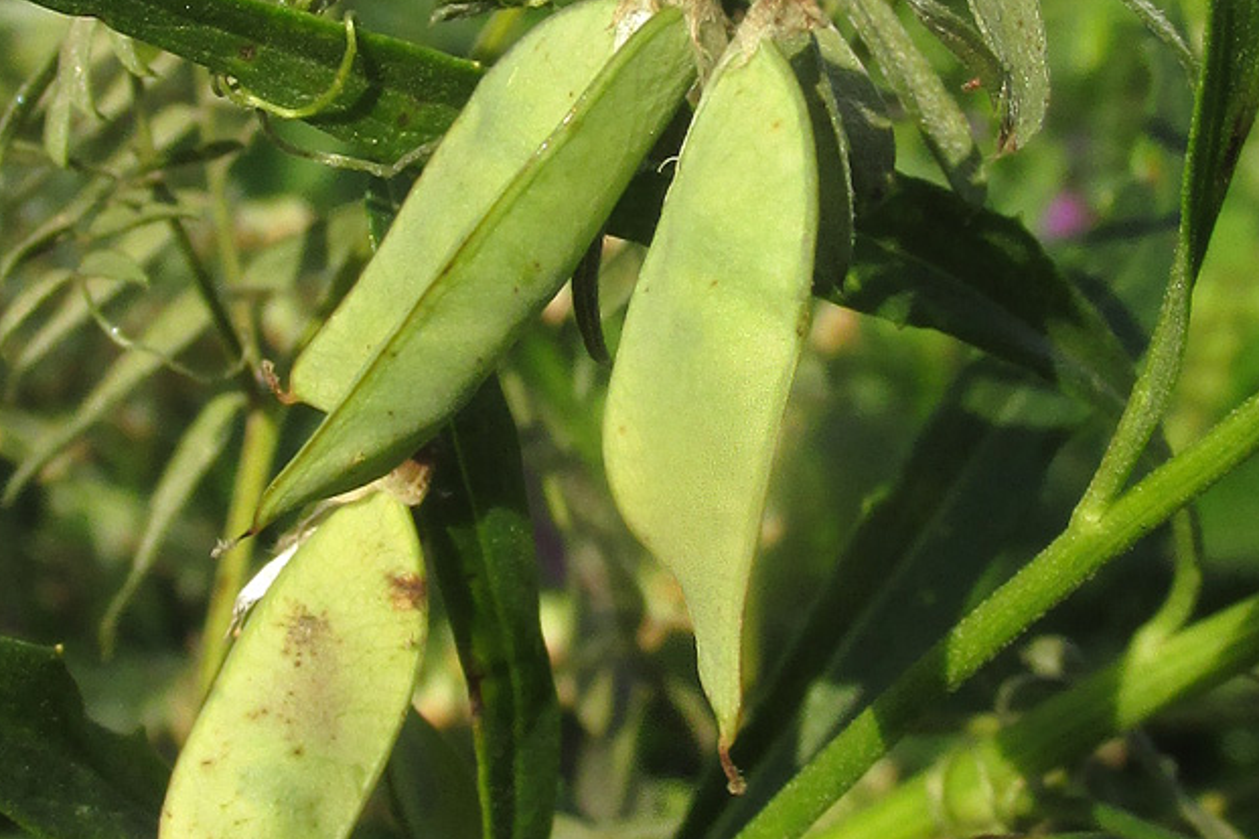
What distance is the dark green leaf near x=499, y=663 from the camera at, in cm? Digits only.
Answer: 11.6
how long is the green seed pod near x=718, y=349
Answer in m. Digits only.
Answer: 0.027
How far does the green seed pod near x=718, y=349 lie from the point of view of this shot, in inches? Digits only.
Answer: 3.8
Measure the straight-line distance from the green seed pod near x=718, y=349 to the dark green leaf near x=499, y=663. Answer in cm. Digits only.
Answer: 2.5
